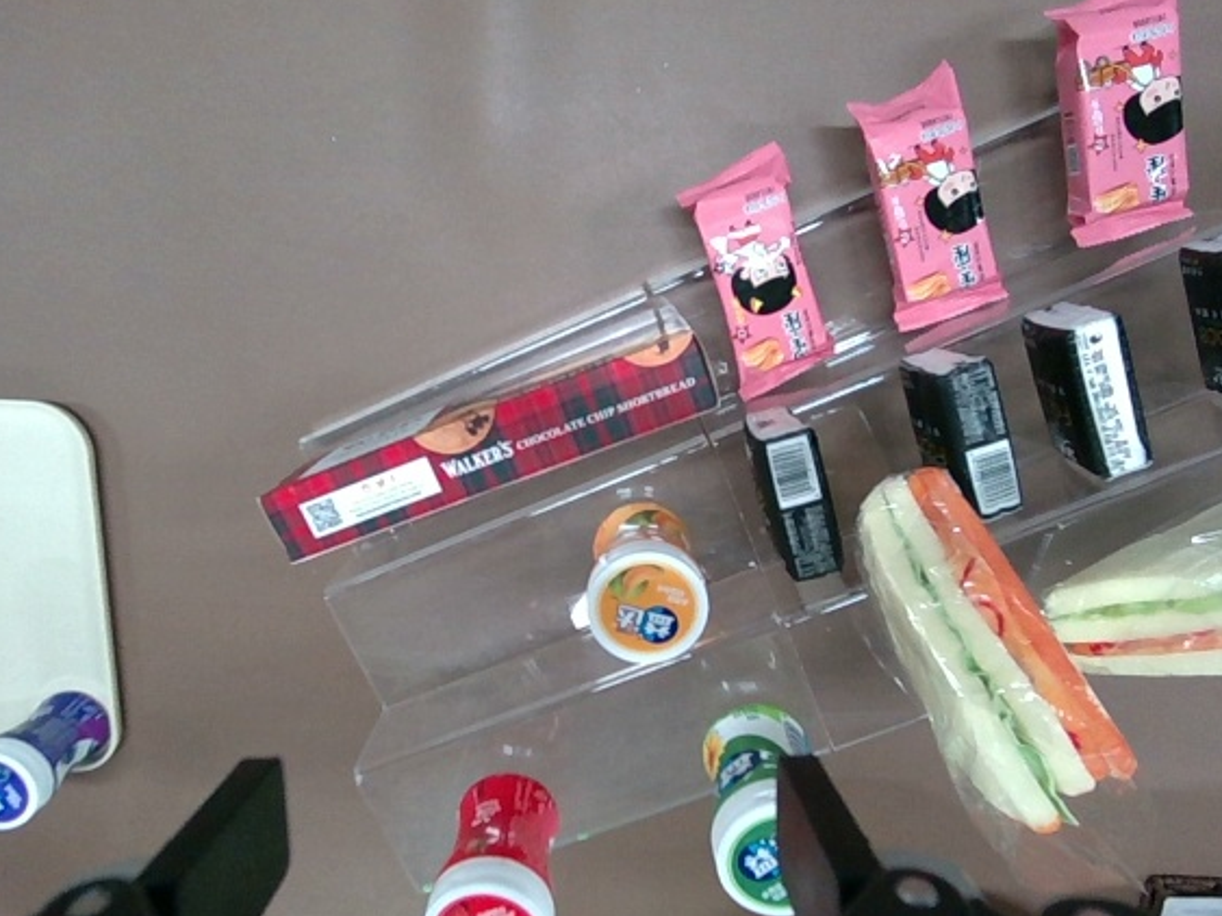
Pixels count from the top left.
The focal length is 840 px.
The real width of the sandwich near (1023, 730) is roughly 6 cm.
From one end to the other, the sandwich near (1023, 730) is roughly 14 cm.
Measured from the camera, the sandwich near (1023, 730) is 31 cm away.
